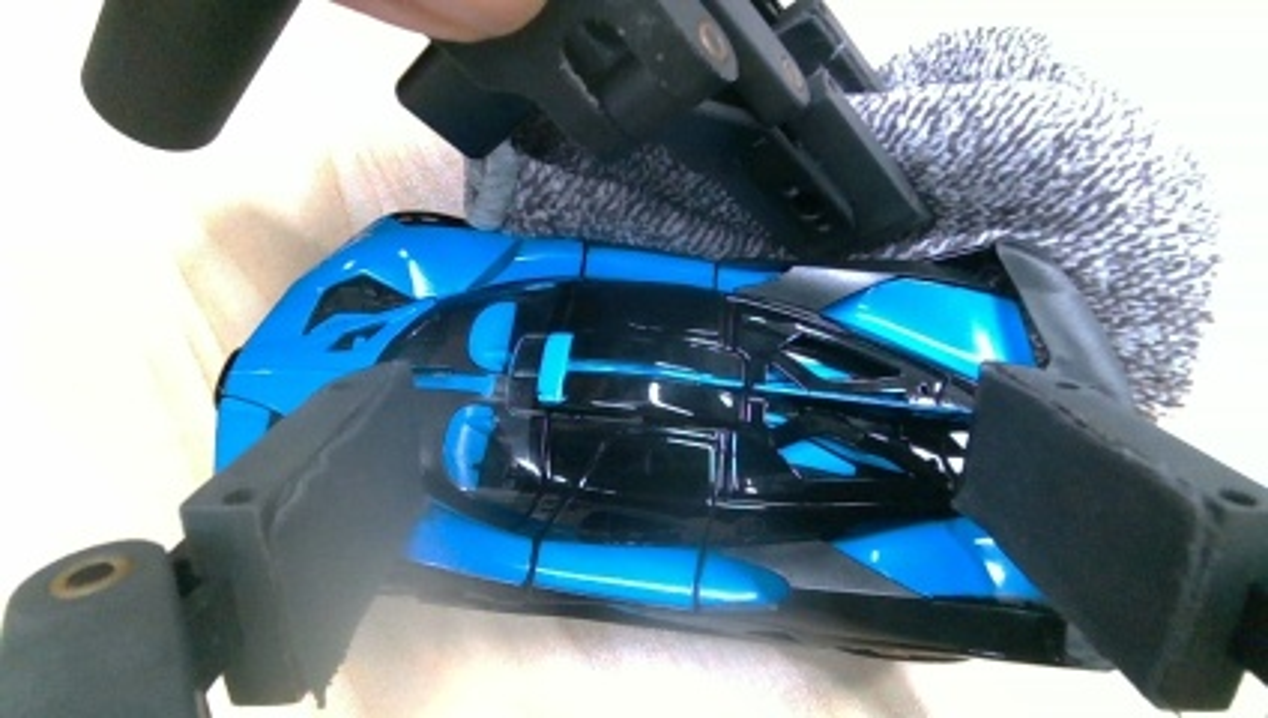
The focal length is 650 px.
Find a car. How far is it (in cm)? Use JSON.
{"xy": [698, 426], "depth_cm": 9.4}
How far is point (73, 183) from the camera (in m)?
0.155
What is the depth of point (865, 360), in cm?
10.2
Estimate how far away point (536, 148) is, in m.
0.115
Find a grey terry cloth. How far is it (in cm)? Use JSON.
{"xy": [1042, 163], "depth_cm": 11.1}
